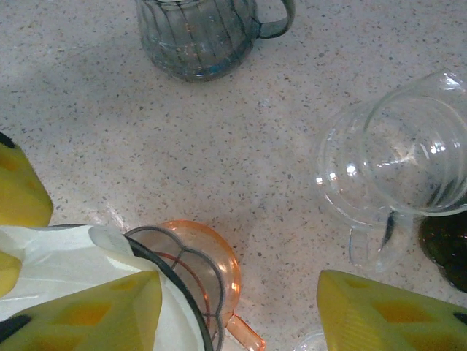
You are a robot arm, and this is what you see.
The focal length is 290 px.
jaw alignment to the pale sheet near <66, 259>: left 2.3 inches, up 0.1 inches
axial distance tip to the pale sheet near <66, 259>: 0.3 inches
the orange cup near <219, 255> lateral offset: left 0.6 inches
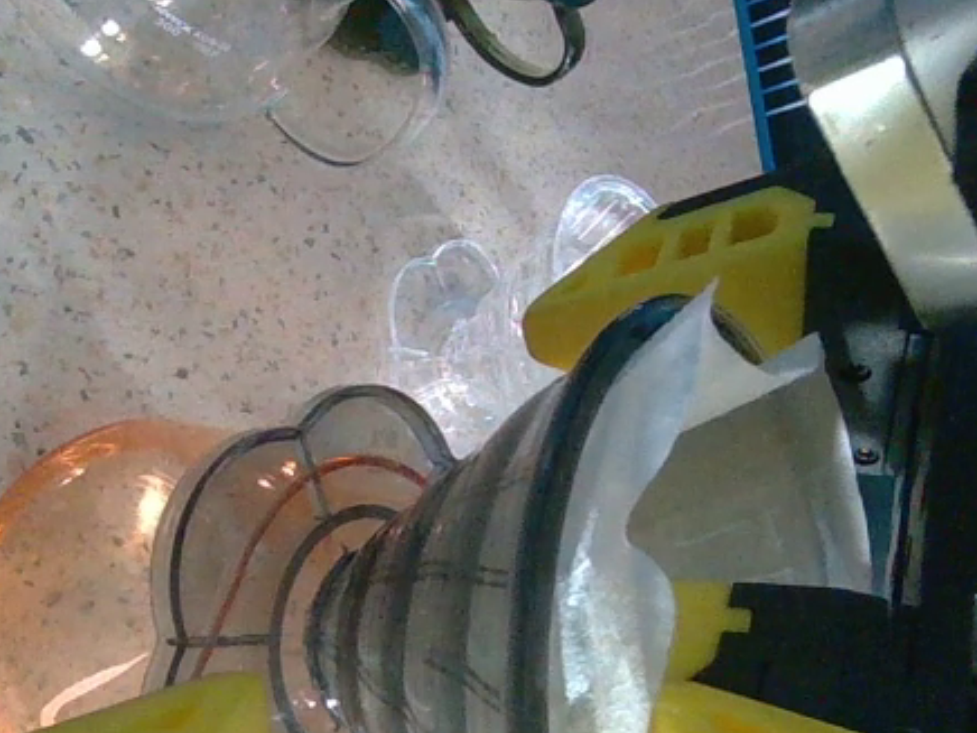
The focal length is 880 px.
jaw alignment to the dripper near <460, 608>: right 0.0 inches, up 0.3 inches
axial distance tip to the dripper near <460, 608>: 0.3 inches
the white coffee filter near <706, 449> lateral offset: right 1.5 inches
